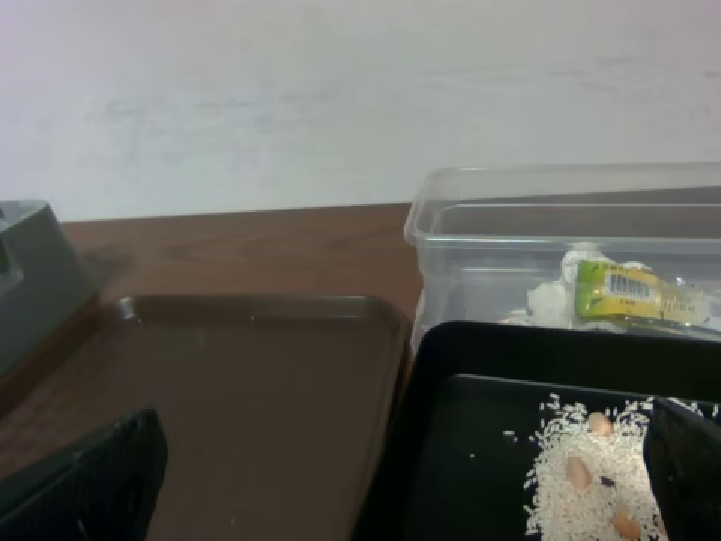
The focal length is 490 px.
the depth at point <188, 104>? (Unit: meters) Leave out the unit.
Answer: 0.593
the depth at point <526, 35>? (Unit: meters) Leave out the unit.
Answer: 0.495
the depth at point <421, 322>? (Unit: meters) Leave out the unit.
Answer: 0.386
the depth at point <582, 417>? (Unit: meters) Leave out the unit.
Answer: 0.289
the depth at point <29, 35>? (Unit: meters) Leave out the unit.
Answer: 0.585
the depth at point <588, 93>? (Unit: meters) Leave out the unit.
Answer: 0.513
